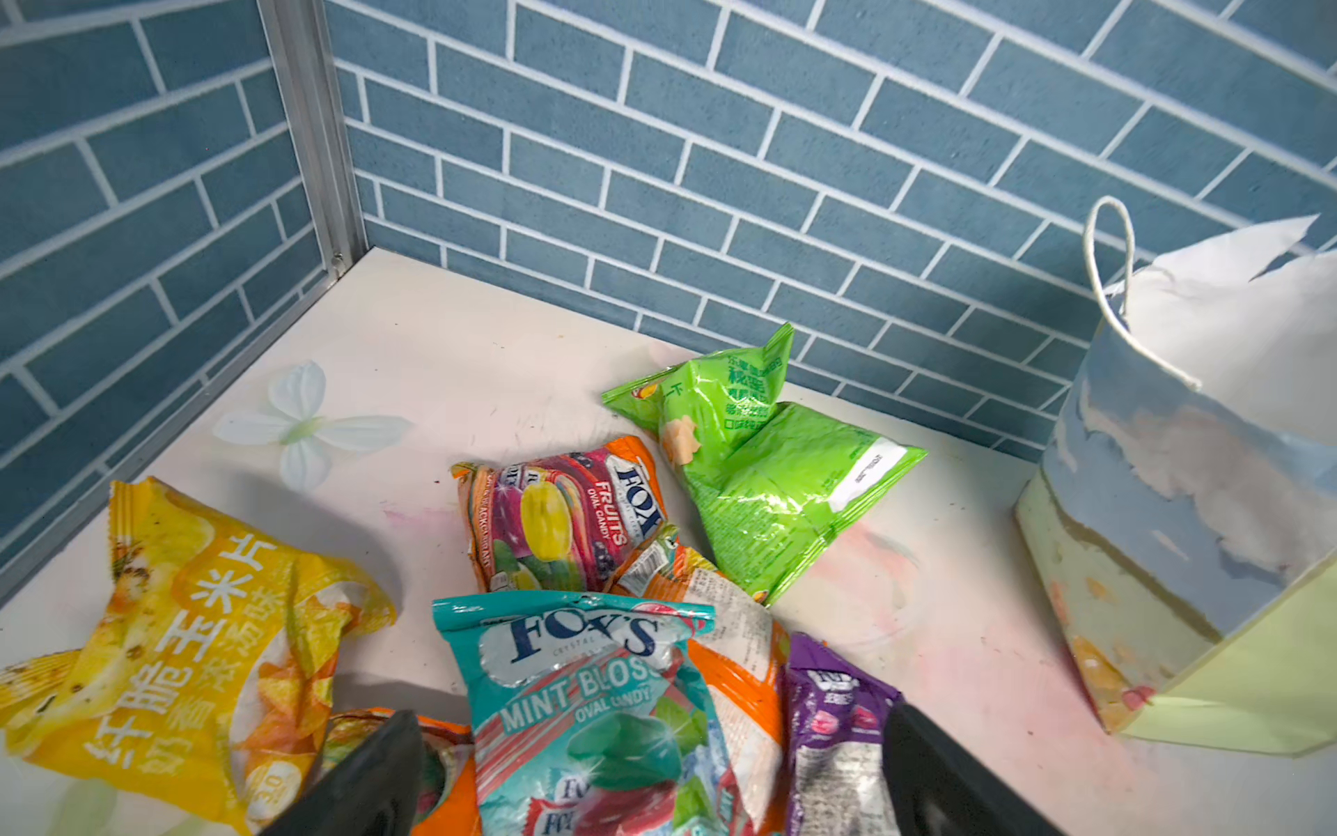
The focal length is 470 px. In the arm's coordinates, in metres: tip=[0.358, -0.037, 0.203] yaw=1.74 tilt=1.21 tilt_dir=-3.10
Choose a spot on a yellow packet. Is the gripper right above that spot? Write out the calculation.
Yellow packet: at (182, 638)
Going straight down, the gripper lands at: (556, 802)
Offset right in the picture ≈ -0.150 m
Offset up in the picture ≈ 0.043 m
Picture right, in the arm's axes = (cos(yaw), sin(yaw)) = (cos(1.74), sin(1.74)) = (-0.168, 0.986)
Picture up, in the arm's axes = (-sin(yaw), cos(yaw)) = (-0.986, -0.168)
Move = offset right * picture right + offset up * picture up = -0.150 * (-0.168, 0.986) + 0.043 * (-0.986, -0.168) = (-0.017, -0.155) m
Target = tip + move = (0.358, -0.037) + (-0.017, -0.155) = (0.341, -0.192) m
Distance to move = sqrt((-0.017)^2 + (-0.155)^2) = 0.156 m
Lined up (within 0.02 m)? 0.156 >= 0.02, so no
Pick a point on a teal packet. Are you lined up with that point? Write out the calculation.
Teal packet: at (585, 710)
Going straight down, the gripper lands at: (556, 802)
Offset right in the picture ≈ 0.006 m
Offset up in the picture ≈ 0.027 m
Picture right, in the arm's axes = (cos(yaw), sin(yaw)) = (cos(1.74), sin(1.74)) = (-0.168, 0.986)
Picture up, in the arm's axes = (-sin(yaw), cos(yaw)) = (-0.986, -0.168)
Move = offset right * picture right + offset up * picture up = 0.006 * (-0.168, 0.986) + 0.027 * (-0.986, -0.168) = (-0.028, 0.001) m
Target = tip + move = (0.358, -0.037) + (-0.028, 0.001) = (0.330, -0.036) m
Distance to move = sqrt((-0.028)^2 + 0.001^2) = 0.028 m
Lined up (within 0.02 m)? 0.028 >= 0.02, so no
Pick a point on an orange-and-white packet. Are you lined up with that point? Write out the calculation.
Orange-and-white packet: at (737, 638)
Going straight down, the gripper lands at: (556, 802)
Offset right in the picture ≈ 0.096 m
Offset up in the picture ≈ 0.076 m
Picture right, in the arm's axes = (cos(yaw), sin(yaw)) = (cos(1.74), sin(1.74)) = (-0.168, 0.986)
Picture up, in the arm's axes = (-sin(yaw), cos(yaw)) = (-0.986, -0.168)
Move = offset right * picture right + offset up * picture up = 0.096 * (-0.168, 0.986) + 0.076 * (-0.986, -0.168) = (-0.091, 0.082) m
Target = tip + move = (0.358, -0.037) + (-0.091, 0.082) = (0.267, 0.045) m
Distance to move = sqrt((-0.091)^2 + 0.082^2) = 0.122 m
Lined up (within 0.02 m)? 0.122 >= 0.02, so no
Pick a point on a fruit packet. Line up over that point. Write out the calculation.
Fruit packet: at (556, 513)
Going straight down, the gripper lands at: (556, 802)
Offset right in the picture ≈ -0.015 m
Offset up in the picture ≈ 0.137 m
Picture right, in the arm's axes = (cos(yaw), sin(yaw)) = (cos(1.74), sin(1.74)) = (-0.168, 0.986)
Picture up, in the arm's axes = (-sin(yaw), cos(yaw)) = (-0.986, -0.168)
Move = offset right * picture right + offset up * picture up = -0.015 * (-0.168, 0.986) + 0.137 * (-0.986, -0.168) = (-0.133, -0.038) m
Target = tip + move = (0.358, -0.037) + (-0.133, -0.038) = (0.225, -0.075) m
Distance to move = sqrt((-0.133)^2 + (-0.038)^2) = 0.138 m
Lined up before moving (within 0.02 m)? 0.138 >= 0.02, so no
